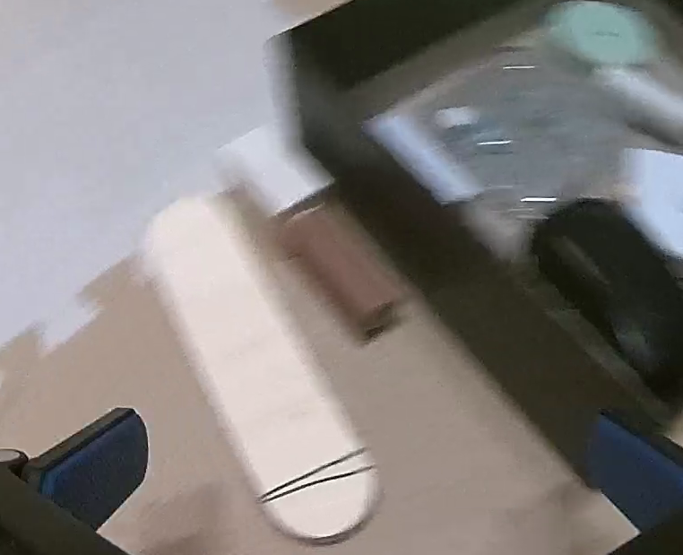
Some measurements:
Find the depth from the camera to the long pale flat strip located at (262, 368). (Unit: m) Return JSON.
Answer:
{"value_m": 0.217}
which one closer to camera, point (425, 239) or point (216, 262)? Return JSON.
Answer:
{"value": "point (425, 239)"}
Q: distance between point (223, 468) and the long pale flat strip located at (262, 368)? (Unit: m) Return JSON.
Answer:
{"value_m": 0.037}
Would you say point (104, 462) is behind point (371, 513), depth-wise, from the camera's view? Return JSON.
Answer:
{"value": false}
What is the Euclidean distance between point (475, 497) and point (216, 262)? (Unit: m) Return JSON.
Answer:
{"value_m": 0.121}
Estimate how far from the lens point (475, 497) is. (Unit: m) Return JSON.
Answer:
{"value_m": 0.209}
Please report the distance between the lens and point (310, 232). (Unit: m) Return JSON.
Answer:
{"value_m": 0.233}
